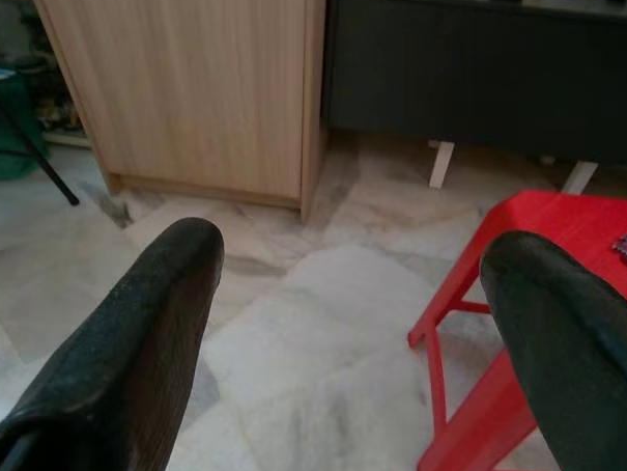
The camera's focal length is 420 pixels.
### Tell me which of the spot at (250,216) and the spot at (48,17) is more distant from the lens.
the spot at (250,216)

### Tell me the distance from the camera to the spot at (269,403). In cm, please.
80.5 cm

### How far back from the lens is the spot at (290,174)? In cm, please.
104.7 cm

### How much distance separates the camera from the spot at (341,295)? In cm, please.
99.3 cm

### What's the camera's distance to the spot at (518,10)? In cm, please.
86.3 cm

### So how far is the spot at (250,216) from the spot at (269,403)? In cm, please.
53.3 cm

